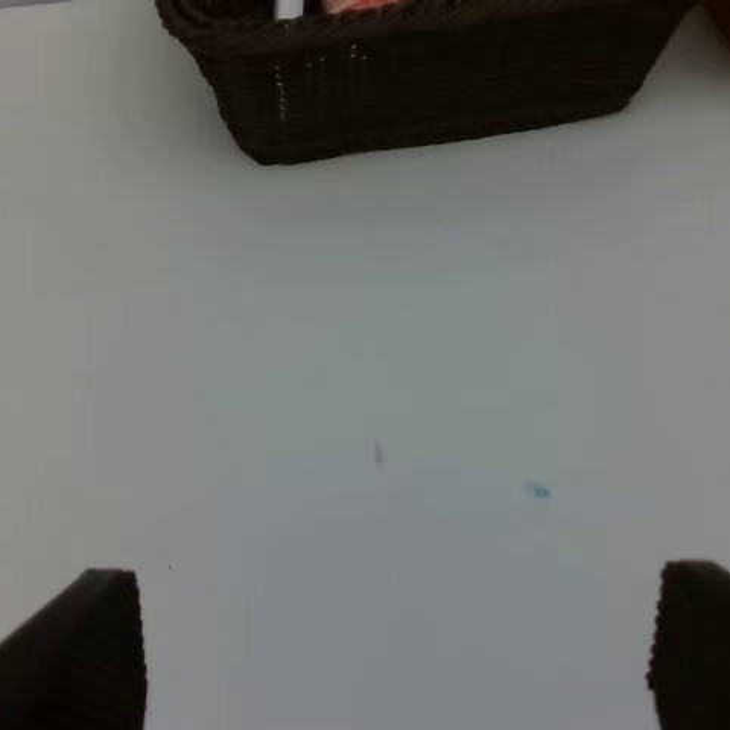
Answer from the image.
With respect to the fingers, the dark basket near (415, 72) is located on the right.
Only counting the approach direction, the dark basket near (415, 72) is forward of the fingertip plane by 16.0 inches.
